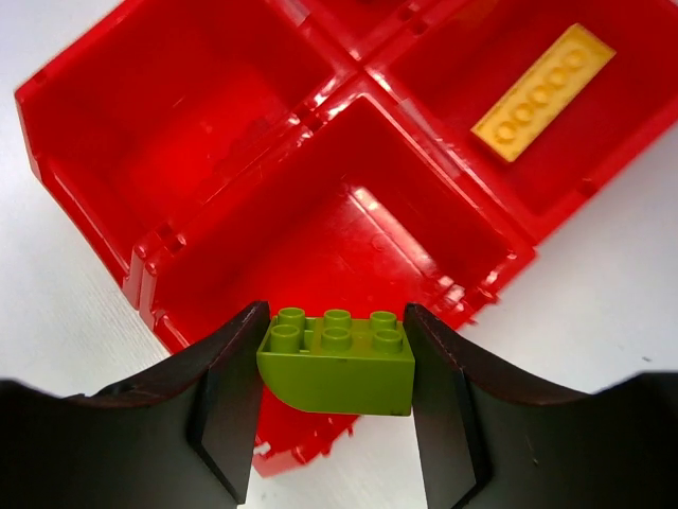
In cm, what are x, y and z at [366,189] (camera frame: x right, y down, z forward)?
(2.0, -4.1, 26.8)

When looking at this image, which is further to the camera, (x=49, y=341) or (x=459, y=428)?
(x=49, y=341)

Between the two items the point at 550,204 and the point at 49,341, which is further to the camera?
the point at 49,341

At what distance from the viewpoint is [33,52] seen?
12.20 inches

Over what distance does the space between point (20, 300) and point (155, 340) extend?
0.103 m

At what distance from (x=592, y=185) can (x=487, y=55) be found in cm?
13.4

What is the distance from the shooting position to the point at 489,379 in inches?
3.08

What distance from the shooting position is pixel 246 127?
28.2 centimetres

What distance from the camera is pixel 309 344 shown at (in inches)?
5.16

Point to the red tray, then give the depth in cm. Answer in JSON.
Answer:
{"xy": [86, 171], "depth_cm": 26.7}

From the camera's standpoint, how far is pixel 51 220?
0.953 feet

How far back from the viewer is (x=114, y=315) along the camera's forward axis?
0.909 ft

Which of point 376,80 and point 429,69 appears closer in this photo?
point 376,80

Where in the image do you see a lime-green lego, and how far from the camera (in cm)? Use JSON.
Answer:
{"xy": [339, 366], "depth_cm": 12.0}

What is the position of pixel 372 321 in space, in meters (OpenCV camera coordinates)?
(0.012, 0.023, 0.139)

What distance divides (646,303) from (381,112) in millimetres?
198

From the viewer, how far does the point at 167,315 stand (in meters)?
0.226

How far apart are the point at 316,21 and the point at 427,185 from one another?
0.098m

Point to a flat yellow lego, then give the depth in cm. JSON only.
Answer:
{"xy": [542, 92], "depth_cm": 25.8}

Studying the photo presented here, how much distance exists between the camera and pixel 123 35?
0.731 ft
